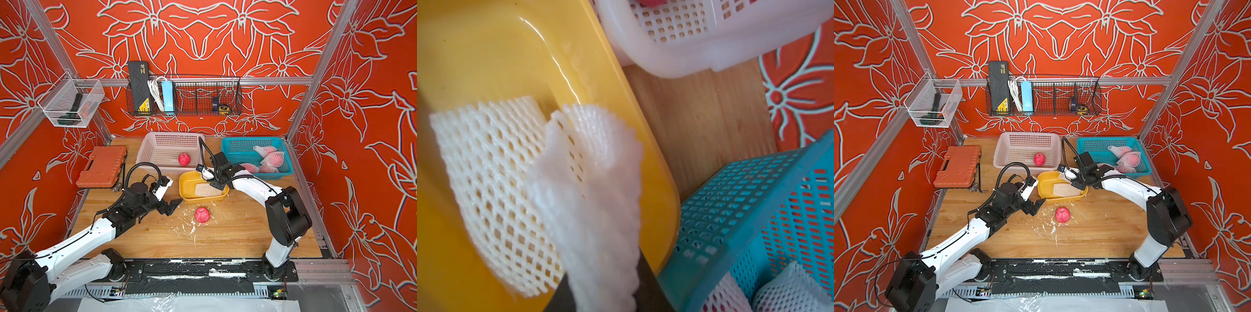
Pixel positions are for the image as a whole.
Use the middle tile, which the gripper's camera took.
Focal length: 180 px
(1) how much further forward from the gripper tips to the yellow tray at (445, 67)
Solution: Roughly 3.2 inches.
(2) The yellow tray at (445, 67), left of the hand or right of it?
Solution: From what I can see, left.
